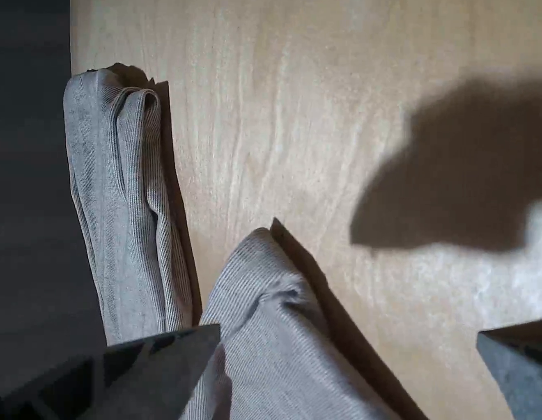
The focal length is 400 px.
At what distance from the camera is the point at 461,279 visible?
0.11 metres

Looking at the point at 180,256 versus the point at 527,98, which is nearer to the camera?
the point at 527,98

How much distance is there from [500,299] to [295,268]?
0.08 metres

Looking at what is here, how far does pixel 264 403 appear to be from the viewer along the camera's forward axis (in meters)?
0.22

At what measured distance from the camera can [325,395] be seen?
0.504ft

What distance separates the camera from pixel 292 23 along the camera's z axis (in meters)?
0.15

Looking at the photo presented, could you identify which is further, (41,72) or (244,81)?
(41,72)

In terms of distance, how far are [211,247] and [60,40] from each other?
2.762 feet

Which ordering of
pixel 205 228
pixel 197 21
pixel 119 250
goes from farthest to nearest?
pixel 119 250 → pixel 205 228 → pixel 197 21

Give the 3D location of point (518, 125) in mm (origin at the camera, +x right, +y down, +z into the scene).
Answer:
(60, -22, 89)

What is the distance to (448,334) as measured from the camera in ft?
0.39

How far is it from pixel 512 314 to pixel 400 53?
83 millimetres

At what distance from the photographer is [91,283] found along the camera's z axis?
1.19m

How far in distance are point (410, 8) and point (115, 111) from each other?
0.20 metres

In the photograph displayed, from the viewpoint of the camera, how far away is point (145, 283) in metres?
0.29

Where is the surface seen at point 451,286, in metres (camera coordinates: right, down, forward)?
(0.054, 0.024, 0.114)

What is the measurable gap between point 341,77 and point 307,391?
0.13 m

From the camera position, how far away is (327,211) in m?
0.15

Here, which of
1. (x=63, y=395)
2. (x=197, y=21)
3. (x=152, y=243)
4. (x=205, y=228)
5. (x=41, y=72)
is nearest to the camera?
(x=63, y=395)

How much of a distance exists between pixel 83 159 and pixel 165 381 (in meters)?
0.37

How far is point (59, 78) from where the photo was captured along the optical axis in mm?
904

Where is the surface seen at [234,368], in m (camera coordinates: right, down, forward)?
(-0.022, 0.088, 0.224)

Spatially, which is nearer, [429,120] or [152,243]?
[429,120]
